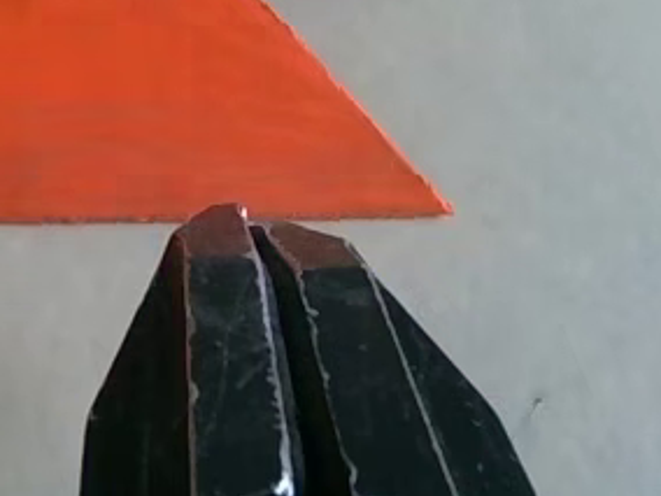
Say the depth of the surface at (x=108, y=94). Answer in cm. Leave out the unit.
14.6

Say the depth of the surface at (x=545, y=322). Answer in cm. Leave out the unit.
15.9

Say the depth of the surface at (x=108, y=231). Answer in cm. Leave out the unit.
13.8

Say the depth of the surface at (x=613, y=397). Answer in cm. Leave out the unit.
15.6

Say the depth of the surface at (x=406, y=261). Answer in cm. Leave out the unit.
15.6

Say the depth of the surface at (x=459, y=78). Answer in cm. Leave out the unit.
17.8

